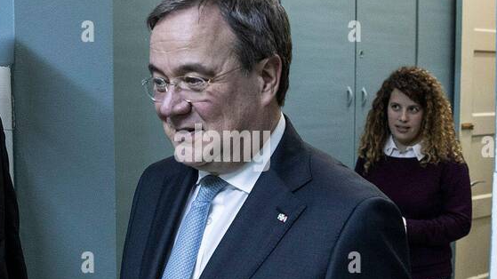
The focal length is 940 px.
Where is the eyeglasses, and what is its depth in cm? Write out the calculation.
Location: (180, 84)
Opposite edges: (146, 90), (241, 67)
Apparent span = √((241 − 146)² + (90 − 67)²) = 98 px
Physical span ≈ 14.6 cm
Depth = focal length × physical span / apparent span = 940 × 14.6 / 98 = 140.0 cm
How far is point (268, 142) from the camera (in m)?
1.444
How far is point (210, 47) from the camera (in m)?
1.382
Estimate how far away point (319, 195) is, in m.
1.346
